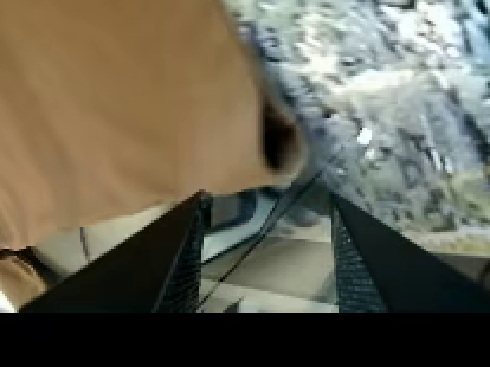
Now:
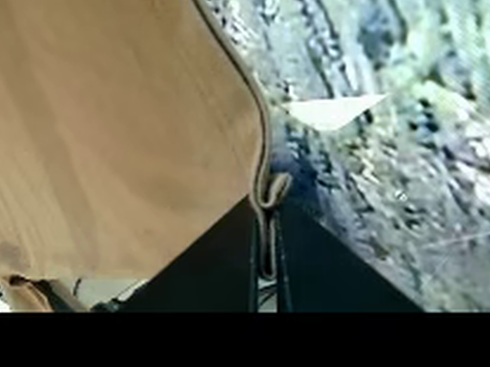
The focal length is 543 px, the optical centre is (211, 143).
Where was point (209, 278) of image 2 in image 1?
on the gripper
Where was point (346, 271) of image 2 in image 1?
on the gripper
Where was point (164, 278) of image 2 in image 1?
on the gripper
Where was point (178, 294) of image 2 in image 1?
on the gripper
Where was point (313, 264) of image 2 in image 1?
on the gripper
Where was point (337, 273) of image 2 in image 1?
on the gripper
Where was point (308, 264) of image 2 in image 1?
on the gripper
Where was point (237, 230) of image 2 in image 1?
on the gripper
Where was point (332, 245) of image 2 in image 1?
on the gripper
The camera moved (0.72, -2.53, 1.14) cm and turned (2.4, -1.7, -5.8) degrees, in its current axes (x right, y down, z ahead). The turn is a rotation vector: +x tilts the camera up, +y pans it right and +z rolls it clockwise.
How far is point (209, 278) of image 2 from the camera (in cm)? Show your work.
In image 1: it moves with the camera, so can't triangulate
Estimated depth ≈ 10.9 cm
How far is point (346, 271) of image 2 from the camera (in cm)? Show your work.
In image 1: it moves with the camera, so can't triangulate
Estimated depth ≈ 11.2 cm
